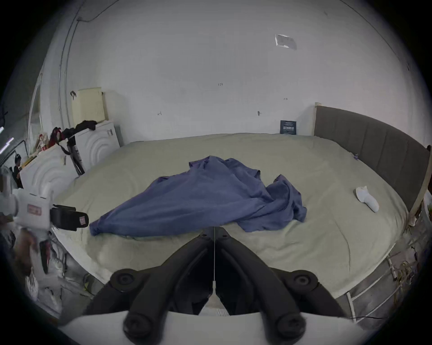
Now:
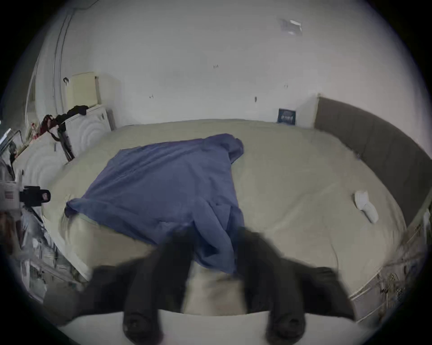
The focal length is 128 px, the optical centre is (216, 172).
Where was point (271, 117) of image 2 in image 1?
[274, 128]
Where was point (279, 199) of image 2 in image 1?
hidden
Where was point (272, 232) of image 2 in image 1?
[290, 227]
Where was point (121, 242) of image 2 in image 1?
[152, 249]
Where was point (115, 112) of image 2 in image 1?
[123, 128]
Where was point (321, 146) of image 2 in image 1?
[322, 153]
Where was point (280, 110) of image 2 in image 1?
[282, 121]
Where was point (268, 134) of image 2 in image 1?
[273, 146]
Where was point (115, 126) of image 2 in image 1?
[123, 142]
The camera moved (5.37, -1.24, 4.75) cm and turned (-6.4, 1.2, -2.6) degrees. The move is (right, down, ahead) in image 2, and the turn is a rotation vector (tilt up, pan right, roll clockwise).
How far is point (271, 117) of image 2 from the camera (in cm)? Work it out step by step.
Match in image 1: (274, 128)
Lens distortion: too large to triangulate
Depth by eye ≈ 105.3 cm
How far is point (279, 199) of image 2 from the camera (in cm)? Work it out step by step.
Match in image 1: hidden, so can't triangulate
Depth by eye ≈ 31.5 cm
